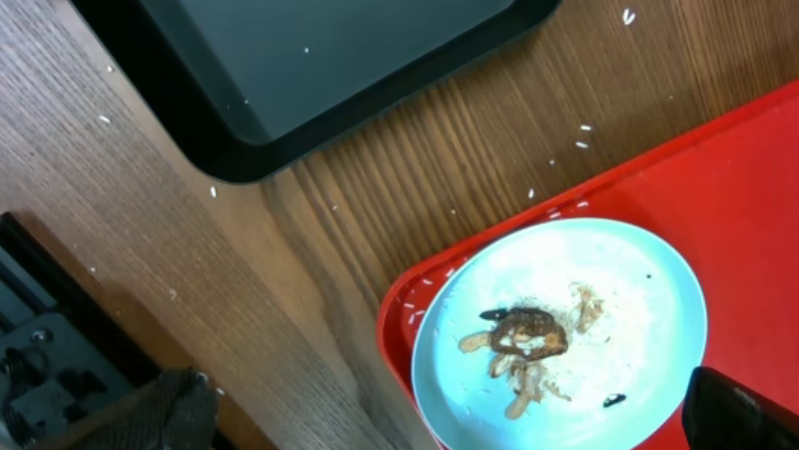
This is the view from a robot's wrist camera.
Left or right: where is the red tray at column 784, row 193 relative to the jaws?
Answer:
right
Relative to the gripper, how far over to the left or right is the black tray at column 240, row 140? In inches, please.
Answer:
left by 4.2 in
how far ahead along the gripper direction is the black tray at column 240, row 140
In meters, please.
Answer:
0.172 m
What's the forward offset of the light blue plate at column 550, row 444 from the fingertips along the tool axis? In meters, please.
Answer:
0.163 m
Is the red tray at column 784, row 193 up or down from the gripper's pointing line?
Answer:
down
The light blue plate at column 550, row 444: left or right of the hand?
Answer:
right
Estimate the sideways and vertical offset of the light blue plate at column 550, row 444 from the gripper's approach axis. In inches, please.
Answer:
right by 2.7 in and down by 8.4 in
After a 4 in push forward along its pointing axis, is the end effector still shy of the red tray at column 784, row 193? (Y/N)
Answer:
Y
